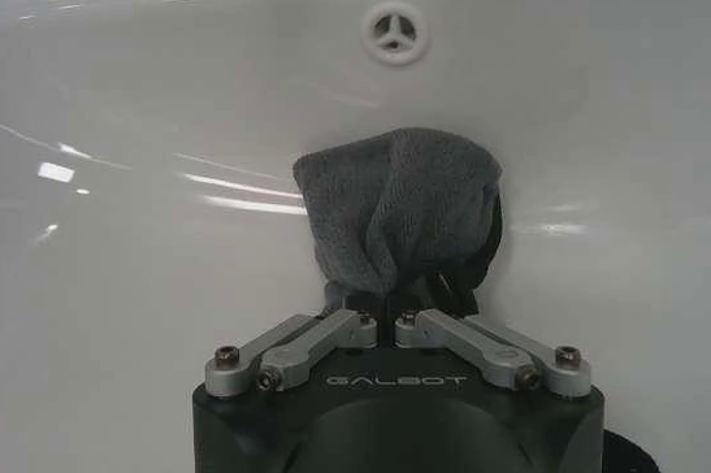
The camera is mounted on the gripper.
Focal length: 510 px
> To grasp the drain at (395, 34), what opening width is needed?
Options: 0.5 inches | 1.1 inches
1.1 inches
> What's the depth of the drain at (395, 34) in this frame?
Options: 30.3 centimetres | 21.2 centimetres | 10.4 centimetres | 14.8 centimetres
21.2 centimetres
